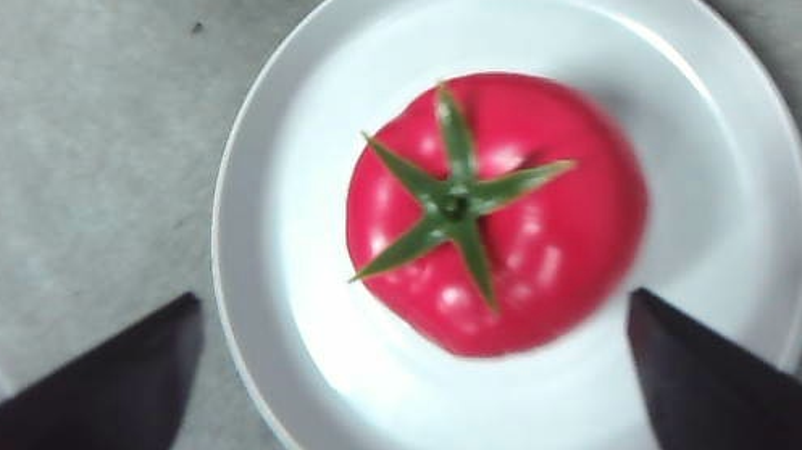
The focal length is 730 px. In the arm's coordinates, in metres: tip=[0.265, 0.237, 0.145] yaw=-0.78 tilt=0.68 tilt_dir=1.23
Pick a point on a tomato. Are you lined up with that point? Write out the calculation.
Tomato: at (494, 212)
Where the gripper would land, going straight down: (498, 315)
Offset right in the image ≈ 0.002 m
Offset up in the image ≈ 0.025 m
Image right, in the arm's axes = (cos(yaw), sin(yaw)) = (cos(-0.78), sin(-0.78)) = (0.711, -0.703)
Image up, in the arm's axes = (-sin(yaw), cos(yaw)) = (0.703, 0.711)
Move = offset right × image right + offset up × image up = 0.002 × (0.711, -0.703) + 0.025 × (0.703, 0.711) = (0.019, 0.016) m
Goal = tip + move = (0.265, 0.237) + (0.019, 0.016) = (0.284, 0.253) m
Length of the move = √(0.019² + 0.016²) = 0.025 m
Lined up (within 0.02 m)? 0.025 ≥ 0.02, so no
